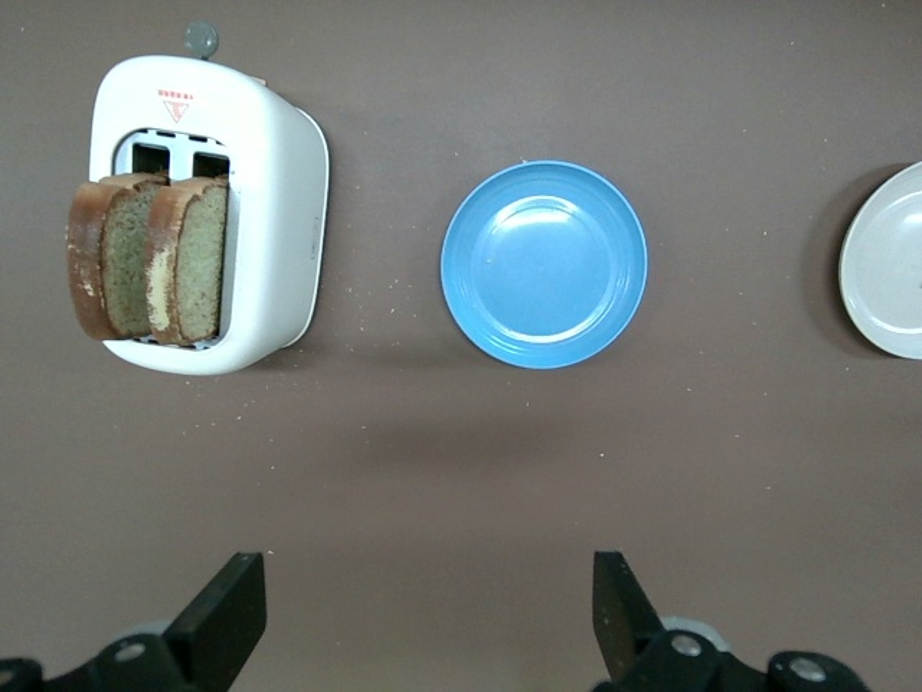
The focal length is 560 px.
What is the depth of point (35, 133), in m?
0.525
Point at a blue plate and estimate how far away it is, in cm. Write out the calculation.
Pixel: (545, 245)
Opposite edges: (543, 162), (543, 368)
Span in pixels = 368 - 162 = 206 px
Physical span ≈ 19.7 cm
Depth = focal length · physical span / span in pixels = 560 · 19.7 / 206 = 53.6 cm
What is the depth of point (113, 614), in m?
0.631
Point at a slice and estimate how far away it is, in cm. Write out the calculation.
Pixel: (188, 222)
Opposite edges: (179, 343), (189, 179)
Span in pixels = √((189 - 179)² + (343 - 179)²) = 164 px
Physical span ≈ 10.2 cm
Depth = focal length · physical span / span in pixels = 560 · 10.2 / 164 = 34.8 cm
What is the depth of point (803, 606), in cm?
64.3
